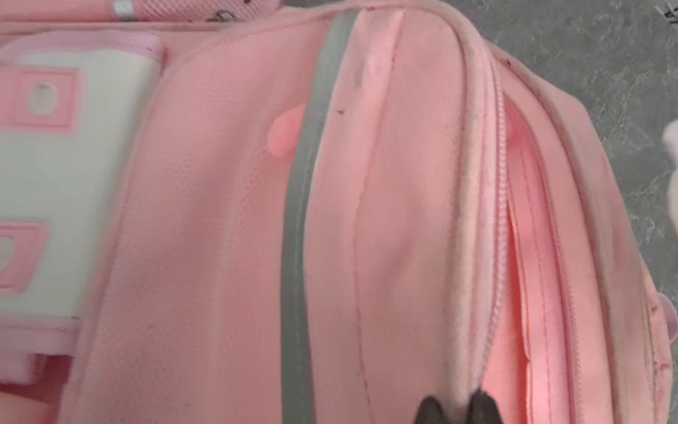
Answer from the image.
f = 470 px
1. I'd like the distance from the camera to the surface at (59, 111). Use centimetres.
Roughly 24.0 cm from the viewpoint.
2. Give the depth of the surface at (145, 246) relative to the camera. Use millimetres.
Roughly 202 mm.
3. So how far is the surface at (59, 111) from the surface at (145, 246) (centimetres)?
The distance is about 8.3 cm.
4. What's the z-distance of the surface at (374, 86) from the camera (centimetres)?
Close to 15.6 cm.
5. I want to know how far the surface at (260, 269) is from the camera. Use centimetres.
It's about 18.5 cm away.
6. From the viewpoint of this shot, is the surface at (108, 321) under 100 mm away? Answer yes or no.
No
